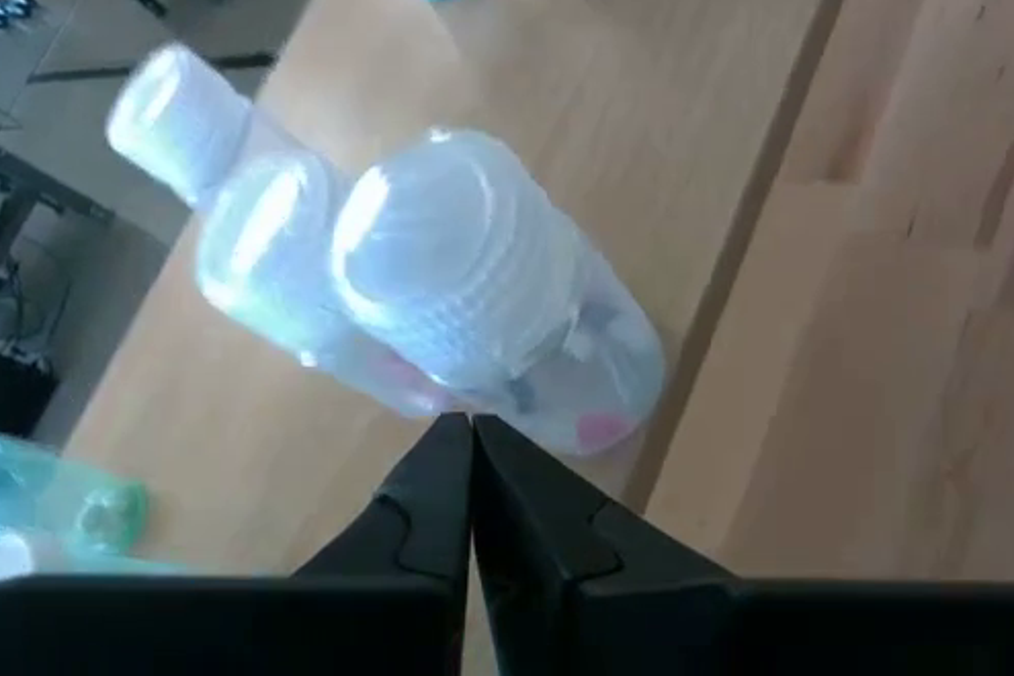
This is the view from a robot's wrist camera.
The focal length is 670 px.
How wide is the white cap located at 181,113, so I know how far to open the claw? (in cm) 3.5
